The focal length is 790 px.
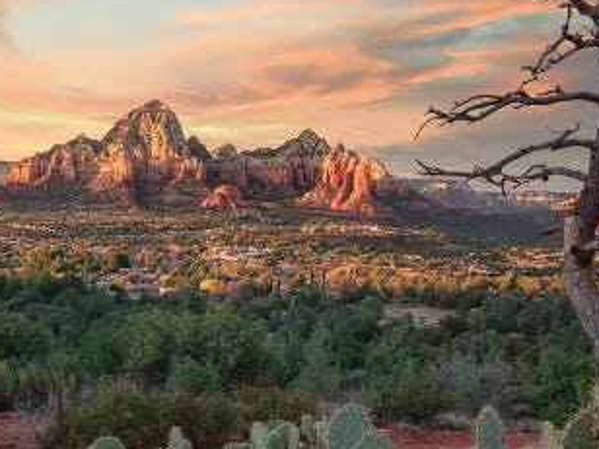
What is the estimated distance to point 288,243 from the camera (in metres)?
71.6

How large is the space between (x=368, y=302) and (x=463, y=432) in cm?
2453

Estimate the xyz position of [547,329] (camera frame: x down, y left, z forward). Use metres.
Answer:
(3.82, -8.64, 30.09)

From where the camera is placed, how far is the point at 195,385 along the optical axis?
557 inches

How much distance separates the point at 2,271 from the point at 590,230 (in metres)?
45.5

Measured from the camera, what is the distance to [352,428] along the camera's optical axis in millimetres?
5845

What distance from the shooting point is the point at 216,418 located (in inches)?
413

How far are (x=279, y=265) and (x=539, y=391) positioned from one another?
4348 centimetres

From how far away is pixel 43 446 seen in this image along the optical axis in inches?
400

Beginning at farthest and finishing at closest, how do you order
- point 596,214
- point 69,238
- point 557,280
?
point 69,238 > point 557,280 > point 596,214

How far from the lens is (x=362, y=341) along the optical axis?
2956cm

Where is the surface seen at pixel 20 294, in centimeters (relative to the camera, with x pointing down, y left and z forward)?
(326, 1294, 3485)

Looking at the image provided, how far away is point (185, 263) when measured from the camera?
2388 inches

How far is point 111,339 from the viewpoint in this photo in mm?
17419

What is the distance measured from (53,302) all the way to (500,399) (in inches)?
883

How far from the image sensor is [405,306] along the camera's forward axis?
44.6 m

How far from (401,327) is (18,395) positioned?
17684mm

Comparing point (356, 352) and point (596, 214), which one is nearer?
point (596, 214)

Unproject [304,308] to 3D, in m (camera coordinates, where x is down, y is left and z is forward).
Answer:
(3.74, -0.09, 35.32)

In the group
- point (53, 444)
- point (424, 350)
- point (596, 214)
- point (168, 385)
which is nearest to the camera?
point (596, 214)

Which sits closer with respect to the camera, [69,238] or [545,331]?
[545,331]

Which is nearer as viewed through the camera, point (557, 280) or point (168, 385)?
point (168, 385)

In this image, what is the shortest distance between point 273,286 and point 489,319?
17.5 m
